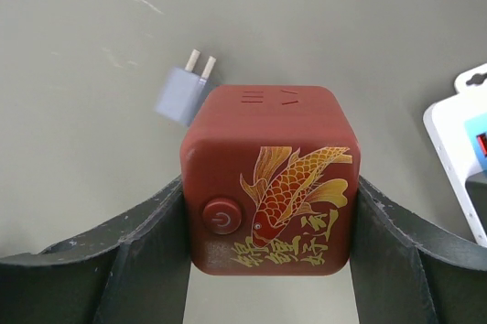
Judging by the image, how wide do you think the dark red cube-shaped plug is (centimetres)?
around 5.5 cm
